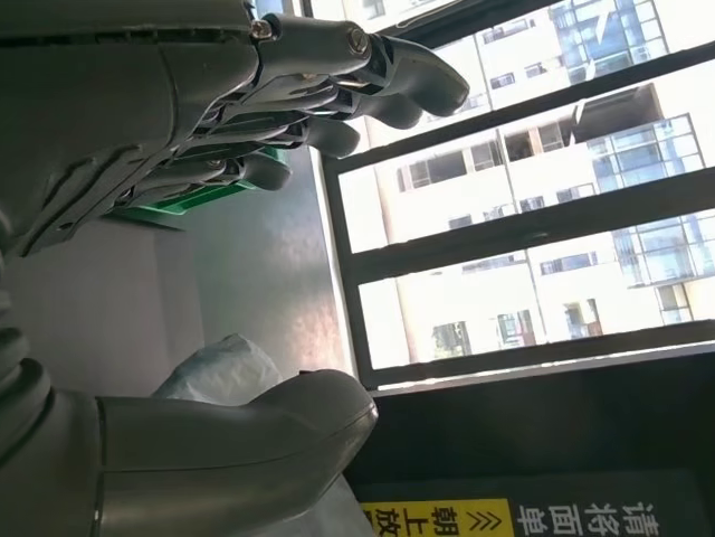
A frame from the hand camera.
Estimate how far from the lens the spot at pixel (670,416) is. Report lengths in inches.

8.4 inches

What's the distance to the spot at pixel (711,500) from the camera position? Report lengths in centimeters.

20.5 centimeters

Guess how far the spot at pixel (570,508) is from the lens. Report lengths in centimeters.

22.2 centimeters

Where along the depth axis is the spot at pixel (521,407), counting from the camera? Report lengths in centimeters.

23.4 centimeters

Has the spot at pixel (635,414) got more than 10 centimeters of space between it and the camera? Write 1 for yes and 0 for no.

1

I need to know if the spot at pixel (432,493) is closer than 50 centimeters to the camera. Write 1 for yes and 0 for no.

1

